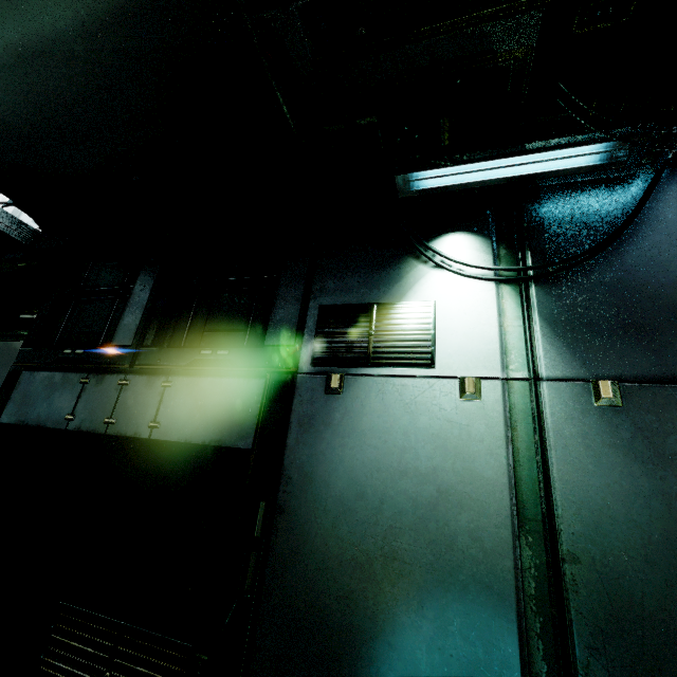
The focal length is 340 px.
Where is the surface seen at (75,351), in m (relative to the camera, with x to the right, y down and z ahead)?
(-2.88, 0.15, 3.71)

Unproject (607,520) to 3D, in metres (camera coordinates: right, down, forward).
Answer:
(1.50, 1.02, 1.89)

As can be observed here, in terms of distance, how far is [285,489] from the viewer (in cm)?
247

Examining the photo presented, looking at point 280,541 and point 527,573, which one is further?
point 280,541

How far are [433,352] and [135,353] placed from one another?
294 centimetres

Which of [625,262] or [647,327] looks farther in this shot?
[625,262]

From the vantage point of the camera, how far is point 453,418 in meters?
2.33

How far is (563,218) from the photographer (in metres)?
2.67

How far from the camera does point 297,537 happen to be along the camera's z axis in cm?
232

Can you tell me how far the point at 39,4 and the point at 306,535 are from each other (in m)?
3.76

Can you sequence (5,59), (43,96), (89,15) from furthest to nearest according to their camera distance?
(43,96)
(5,59)
(89,15)

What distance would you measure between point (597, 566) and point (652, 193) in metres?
2.51

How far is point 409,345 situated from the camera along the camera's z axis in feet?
8.54

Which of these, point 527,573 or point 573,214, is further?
point 573,214

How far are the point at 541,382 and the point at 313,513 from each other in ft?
5.85

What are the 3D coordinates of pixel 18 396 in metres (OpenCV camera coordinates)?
(-3.50, 0.63, 3.70)

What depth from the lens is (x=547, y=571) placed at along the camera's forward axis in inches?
73.9

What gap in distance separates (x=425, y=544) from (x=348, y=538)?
0.49m

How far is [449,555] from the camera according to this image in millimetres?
2033

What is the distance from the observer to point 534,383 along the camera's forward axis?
2.26 metres

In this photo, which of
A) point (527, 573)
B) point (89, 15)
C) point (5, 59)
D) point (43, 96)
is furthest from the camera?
point (43, 96)

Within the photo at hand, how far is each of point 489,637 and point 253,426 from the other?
6.49ft

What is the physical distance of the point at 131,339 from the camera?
3539 mm
